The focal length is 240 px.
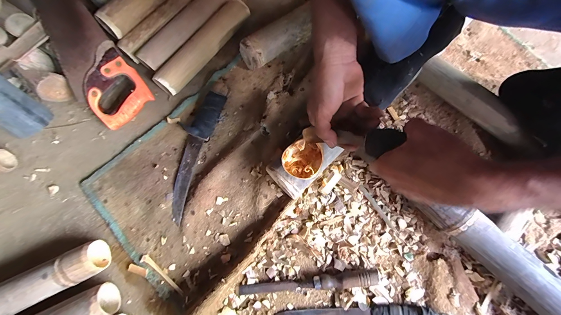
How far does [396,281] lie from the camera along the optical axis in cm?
41.9

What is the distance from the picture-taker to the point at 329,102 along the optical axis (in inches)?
12.80

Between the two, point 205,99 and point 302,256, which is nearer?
point 302,256

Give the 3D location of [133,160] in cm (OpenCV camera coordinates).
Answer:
(-30.2, 0.7, 50.0)

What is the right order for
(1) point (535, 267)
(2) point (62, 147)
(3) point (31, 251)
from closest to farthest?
1. (1) point (535, 267)
2. (3) point (31, 251)
3. (2) point (62, 147)

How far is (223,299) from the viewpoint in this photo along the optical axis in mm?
417

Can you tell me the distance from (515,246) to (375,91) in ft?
1.043

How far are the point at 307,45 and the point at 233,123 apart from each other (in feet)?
0.822

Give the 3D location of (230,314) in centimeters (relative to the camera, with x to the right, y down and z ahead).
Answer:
(-8.5, 26.8, 41.5)

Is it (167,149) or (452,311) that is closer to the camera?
(452,311)

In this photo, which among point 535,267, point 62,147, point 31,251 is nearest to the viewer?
point 535,267

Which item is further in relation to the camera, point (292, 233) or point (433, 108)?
point (433, 108)

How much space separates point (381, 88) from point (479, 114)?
212mm

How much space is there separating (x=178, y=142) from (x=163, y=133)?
0.040 m

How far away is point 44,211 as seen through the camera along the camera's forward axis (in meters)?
0.475

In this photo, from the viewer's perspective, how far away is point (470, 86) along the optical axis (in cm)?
46.0

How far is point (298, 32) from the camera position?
525mm

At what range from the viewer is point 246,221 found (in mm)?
462

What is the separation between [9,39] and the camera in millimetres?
506

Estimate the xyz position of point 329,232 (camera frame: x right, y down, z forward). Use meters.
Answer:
(0.090, 0.138, 0.446)

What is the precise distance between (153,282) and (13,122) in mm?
402

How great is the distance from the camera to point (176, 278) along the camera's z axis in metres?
0.437

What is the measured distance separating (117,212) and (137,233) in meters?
0.061
